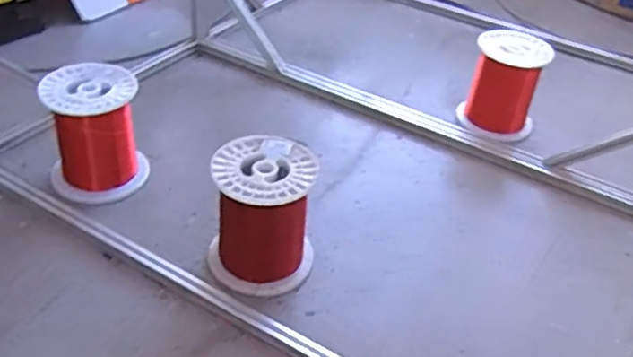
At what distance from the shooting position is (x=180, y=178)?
1.475 metres

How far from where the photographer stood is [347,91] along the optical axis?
1813mm

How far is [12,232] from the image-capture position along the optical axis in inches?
49.37

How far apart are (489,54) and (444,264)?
2.008ft

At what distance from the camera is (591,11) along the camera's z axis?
2.275 metres

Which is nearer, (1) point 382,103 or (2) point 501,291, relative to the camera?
(2) point 501,291

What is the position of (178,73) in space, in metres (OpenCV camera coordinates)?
(-0.396, -0.303, 1.814)

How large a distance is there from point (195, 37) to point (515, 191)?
1053mm

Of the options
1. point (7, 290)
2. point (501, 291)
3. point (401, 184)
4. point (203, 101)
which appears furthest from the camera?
point (203, 101)

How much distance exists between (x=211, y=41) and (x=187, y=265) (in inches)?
34.76

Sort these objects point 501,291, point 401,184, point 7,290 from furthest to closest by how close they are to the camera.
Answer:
1. point 401,184
2. point 501,291
3. point 7,290

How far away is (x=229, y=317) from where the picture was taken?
3.828 feet

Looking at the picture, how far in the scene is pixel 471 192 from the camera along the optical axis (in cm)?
152.1

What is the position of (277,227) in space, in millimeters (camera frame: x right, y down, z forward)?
(-73, 92, 1182)

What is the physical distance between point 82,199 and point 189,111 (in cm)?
44.8

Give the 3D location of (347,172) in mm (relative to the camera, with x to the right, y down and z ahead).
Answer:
(75, -14, 1520)

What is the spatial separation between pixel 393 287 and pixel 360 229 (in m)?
0.164

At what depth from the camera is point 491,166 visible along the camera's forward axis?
1.604 meters

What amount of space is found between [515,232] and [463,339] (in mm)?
359

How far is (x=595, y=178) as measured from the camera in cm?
152.2

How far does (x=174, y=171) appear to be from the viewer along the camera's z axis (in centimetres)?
150.5

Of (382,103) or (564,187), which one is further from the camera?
(382,103)

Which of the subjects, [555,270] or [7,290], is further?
[555,270]
